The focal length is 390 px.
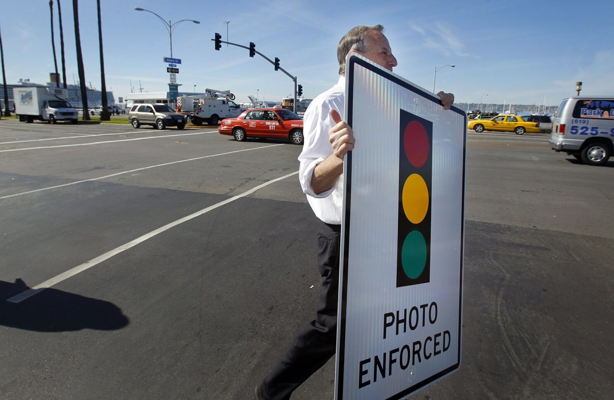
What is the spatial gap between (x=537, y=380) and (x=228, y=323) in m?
2.10

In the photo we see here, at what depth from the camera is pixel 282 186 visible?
8.19 metres

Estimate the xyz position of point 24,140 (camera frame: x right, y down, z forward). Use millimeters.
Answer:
(-11433, -2404, 15922)

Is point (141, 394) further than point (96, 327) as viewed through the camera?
No

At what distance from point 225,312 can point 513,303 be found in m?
2.46

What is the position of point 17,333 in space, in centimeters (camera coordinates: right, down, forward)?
(-210, 97, 285)

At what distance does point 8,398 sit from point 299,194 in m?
5.59

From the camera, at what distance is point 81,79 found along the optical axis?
32.0 m

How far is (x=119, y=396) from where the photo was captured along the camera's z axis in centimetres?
224

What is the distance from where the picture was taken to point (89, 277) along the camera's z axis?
3.79 m

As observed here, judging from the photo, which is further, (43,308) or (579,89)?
(579,89)

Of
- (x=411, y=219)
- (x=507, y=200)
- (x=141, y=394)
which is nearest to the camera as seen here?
(x=411, y=219)

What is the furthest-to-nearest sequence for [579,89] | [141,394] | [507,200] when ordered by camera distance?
1. [579,89]
2. [507,200]
3. [141,394]

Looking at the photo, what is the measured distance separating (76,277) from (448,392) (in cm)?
342

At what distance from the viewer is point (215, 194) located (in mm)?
7281

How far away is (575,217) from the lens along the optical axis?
6.20m

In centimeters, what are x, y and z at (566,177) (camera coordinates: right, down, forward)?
(668, -59, 1010)

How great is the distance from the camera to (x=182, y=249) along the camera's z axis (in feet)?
14.9

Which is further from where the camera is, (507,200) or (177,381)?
(507,200)

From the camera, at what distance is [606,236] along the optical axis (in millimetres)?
5270

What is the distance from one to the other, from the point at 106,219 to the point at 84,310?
2786mm

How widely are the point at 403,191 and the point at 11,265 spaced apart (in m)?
4.38

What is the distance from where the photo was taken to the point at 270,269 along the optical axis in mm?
4016
